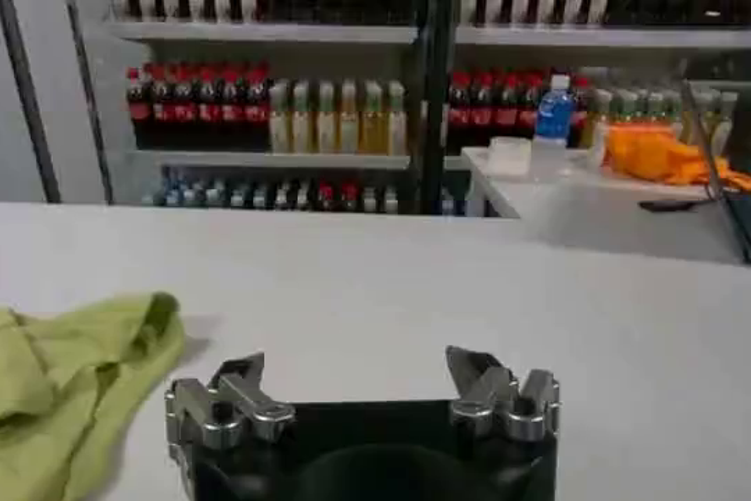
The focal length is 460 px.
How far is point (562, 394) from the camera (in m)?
0.365
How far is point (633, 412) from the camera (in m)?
0.347
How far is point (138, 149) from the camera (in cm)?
142.7
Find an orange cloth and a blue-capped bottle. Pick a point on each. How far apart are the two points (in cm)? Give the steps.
Orange cloth: pixel (650, 157), depth: about 95.2 cm
Blue-capped bottle: pixel (556, 103), depth: about 88.0 cm
Difference in the image plane: about 24.5 cm
Depth difference = 95.2 - 88.0 = 7.2 cm
Total distance = sqrt(difference in the image plane^2 + depth difference^2) = sqrt(24.5^2 + 7.2^2) = 25.5 cm
